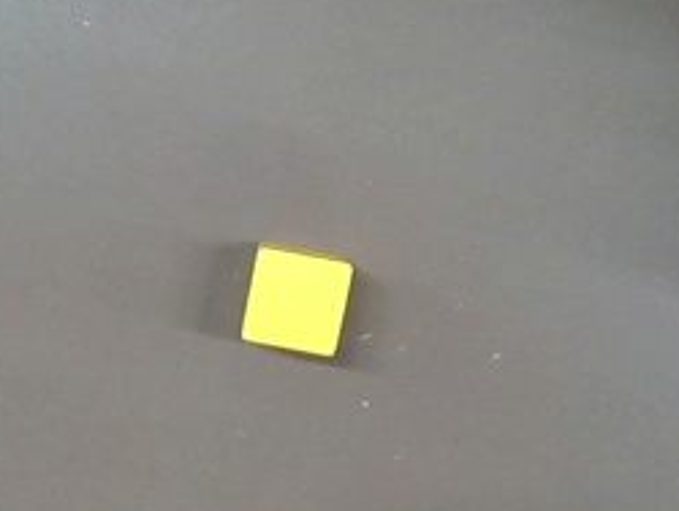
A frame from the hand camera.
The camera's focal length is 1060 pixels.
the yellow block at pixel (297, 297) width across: 2.0 inches
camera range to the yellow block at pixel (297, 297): 22.4 inches
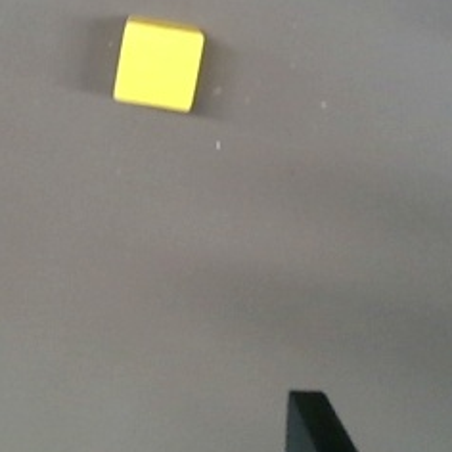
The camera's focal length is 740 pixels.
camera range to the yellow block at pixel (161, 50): 19.0 inches
